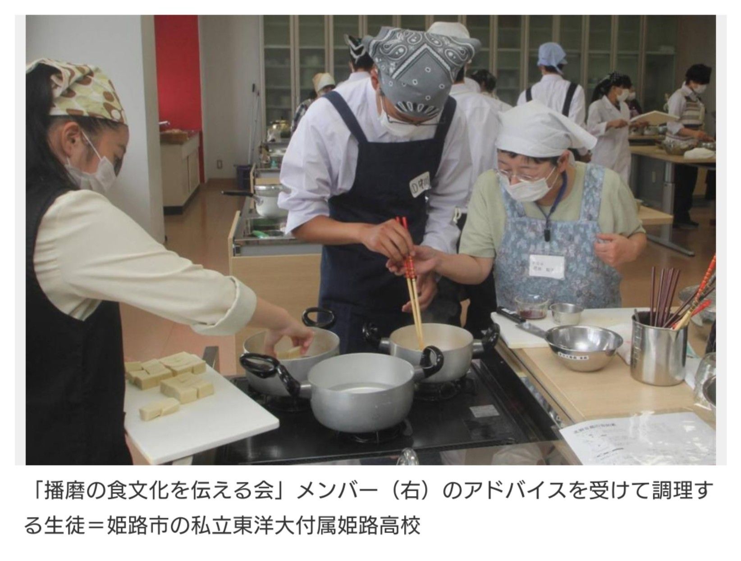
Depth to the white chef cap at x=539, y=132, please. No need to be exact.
2.6 metres.
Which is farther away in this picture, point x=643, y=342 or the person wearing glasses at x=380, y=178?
The person wearing glasses at x=380, y=178.
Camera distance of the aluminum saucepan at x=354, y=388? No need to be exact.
2.2 metres.
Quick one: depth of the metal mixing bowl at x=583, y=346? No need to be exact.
2.3 metres.
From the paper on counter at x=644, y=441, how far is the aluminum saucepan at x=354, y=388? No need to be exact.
0.6 metres.
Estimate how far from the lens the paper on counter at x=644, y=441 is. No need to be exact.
2.0 metres.
